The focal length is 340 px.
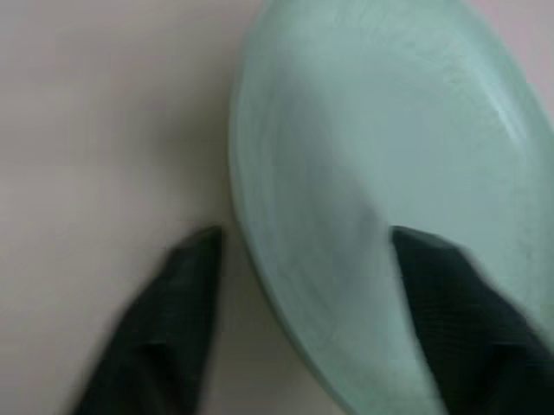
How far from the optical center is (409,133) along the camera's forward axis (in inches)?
5.77

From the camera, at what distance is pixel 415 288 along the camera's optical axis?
8.9 centimetres

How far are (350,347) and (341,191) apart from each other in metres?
0.05

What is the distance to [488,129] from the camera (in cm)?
17.7

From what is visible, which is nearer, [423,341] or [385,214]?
[423,341]

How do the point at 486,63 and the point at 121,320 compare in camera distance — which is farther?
the point at 486,63

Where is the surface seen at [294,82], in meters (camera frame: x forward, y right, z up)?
(0.119, 0.006, 0.044)

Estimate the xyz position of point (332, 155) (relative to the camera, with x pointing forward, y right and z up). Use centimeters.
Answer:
(12.3, 2.0, 1.9)

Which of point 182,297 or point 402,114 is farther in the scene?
point 402,114

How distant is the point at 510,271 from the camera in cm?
16.1

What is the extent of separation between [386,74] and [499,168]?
0.269ft

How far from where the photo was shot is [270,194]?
0.11 meters

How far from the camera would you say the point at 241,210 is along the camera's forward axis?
0.323ft

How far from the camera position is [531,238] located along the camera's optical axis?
0.17 meters

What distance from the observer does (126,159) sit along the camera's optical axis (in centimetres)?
8.8

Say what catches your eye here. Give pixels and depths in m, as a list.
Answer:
- plate [382,173]: 0.133 m

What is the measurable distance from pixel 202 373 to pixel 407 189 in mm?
102
